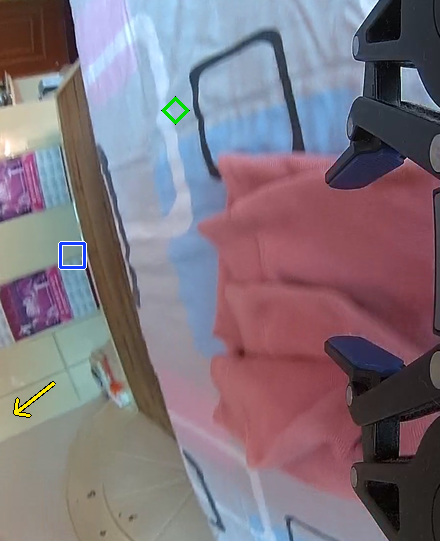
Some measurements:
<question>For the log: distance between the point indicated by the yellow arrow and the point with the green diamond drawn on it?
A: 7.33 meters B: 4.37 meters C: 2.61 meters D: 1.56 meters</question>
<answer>C</answer>
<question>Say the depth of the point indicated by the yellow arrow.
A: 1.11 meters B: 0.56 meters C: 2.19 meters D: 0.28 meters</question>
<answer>C</answer>
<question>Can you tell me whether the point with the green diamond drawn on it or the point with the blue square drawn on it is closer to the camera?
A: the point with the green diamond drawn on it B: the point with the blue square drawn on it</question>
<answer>A</answer>
